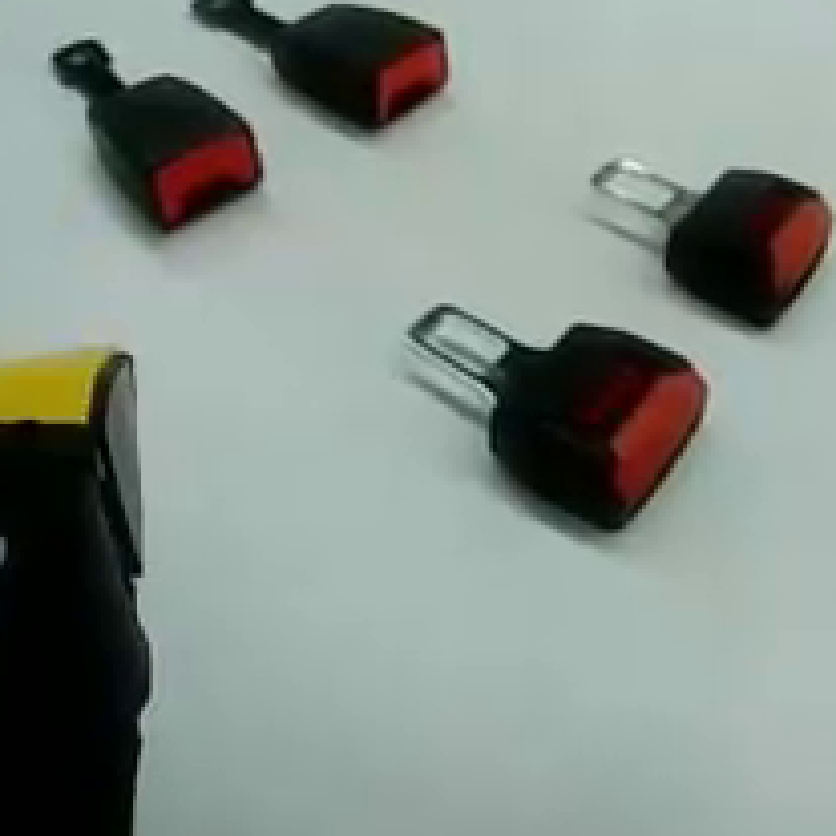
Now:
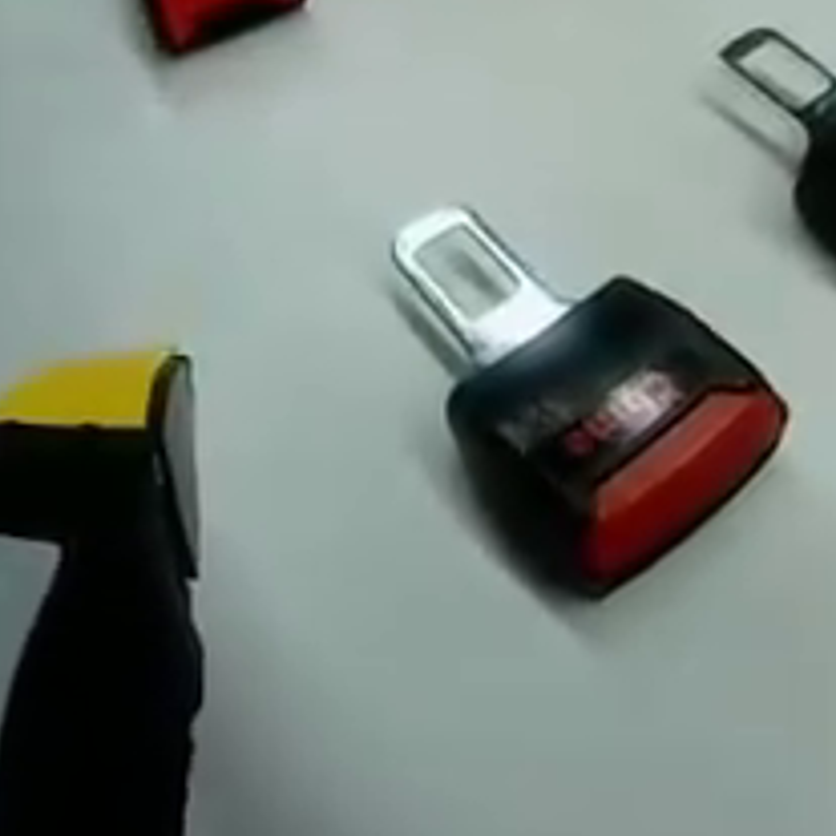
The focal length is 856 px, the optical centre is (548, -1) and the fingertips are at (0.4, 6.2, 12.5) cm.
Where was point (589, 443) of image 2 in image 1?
[601, 414]
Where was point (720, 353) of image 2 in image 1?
[661, 353]
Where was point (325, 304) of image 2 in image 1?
[360, 392]
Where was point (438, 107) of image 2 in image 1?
[393, 245]
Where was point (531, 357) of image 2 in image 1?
[542, 373]
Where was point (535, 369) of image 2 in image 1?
[549, 378]
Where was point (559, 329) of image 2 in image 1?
[552, 356]
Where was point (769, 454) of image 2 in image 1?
[701, 416]
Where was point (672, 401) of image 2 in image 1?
[644, 382]
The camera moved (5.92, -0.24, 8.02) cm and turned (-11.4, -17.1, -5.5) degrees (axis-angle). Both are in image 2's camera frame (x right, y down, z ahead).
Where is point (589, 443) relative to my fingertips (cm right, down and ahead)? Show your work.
Match in image 1: (601, 414)
Lens distortion: large, but it mostly cancels out here
Corrected for the turn = (601, 414) rotated by (11.4, 17.1, 5.5) degrees = (824, 251)
Parallax in x = 824 - 589 = 235 px
Pixels from centre = 824 - 548 = 276 px
Depth = (focal length * move right - pixels from centre * move ahead) / parallax = (856 * 5.92 - 276 * 8.02) / 235 = (5067.52 - 2213.52) / 235 = 2854 / 235 = 12.1 cm
Right of the camera: about 0.6 cm
Down from the camera: about 6.9 cm
Offset = (right, down, depth) - fingertips = (0.6, 6.9, 12.1) - (0.4, 6.2, 12.5) = (0.2, 0.7, -0.4) cm
Between the fingers? yes
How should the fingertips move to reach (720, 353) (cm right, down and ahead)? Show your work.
Match in image 1: (661, 353)
Lens distortion: large, but it mostly cancels out here
Corrected for the turn = (661, 353) rotated by (11.4, 17.1, 5.5) degrees = (895, 207)
Parallax in x = 895 - 720 = 175 px
Pixels from centre = 895 - 548 = 347 px
Depth = (focal length * move right - pixels from centre * move ahead) / parallax = (856 * 5.92 - 347 * 8.02) / 175 = (5067.52 - 2782.94) / 175 = 2284.58 / 175 = 13.1 cm
Right of the camera: about 2.9 cm
Down from the camera: about 5.9 cm
Offset = (right, down, depth) - fingertips = (2.9, 5.9, 13.1) - (0.4, 6.2, 12.5) = (2.5, -0.3, 0.6) cm
Between the fingers? maybe
